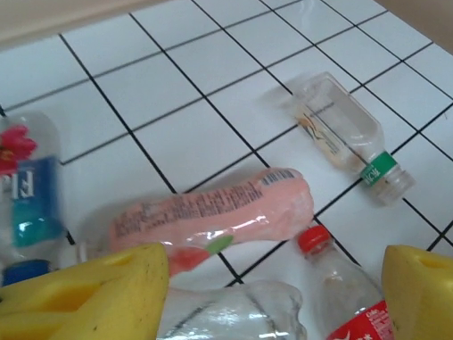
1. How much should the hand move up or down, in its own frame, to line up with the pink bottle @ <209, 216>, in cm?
down: 11.3 centimetres
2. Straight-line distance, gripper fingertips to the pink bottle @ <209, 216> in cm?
19.8 centimetres
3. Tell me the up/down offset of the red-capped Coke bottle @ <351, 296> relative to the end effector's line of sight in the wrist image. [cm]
down: 20.7 centimetres
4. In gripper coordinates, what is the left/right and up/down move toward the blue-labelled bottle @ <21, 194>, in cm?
left: 20.1 centimetres, down: 9.6 centimetres
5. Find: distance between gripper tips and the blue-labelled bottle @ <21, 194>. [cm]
27.4 centimetres
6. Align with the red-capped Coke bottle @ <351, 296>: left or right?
right
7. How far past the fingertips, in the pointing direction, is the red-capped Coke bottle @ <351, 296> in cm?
15.5 centimetres
